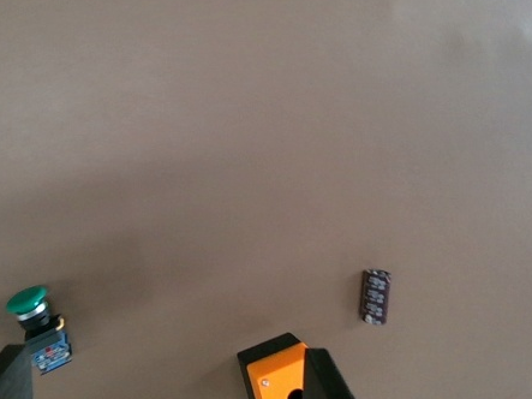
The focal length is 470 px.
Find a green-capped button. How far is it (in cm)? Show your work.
Position in the image: (29, 297)
Edge pixels: (8, 311), (46, 289)
Apparent size = √((46 - 8)² + (311 - 289)²) = 44 px
Real size ≈ 3.9 cm
Distance from the camera = focal length × real size / apparent size = 470 × 3.9 / 44 = 41.7 cm
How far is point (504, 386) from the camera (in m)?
0.663
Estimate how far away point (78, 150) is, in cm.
46.4
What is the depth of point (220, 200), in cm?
51.1
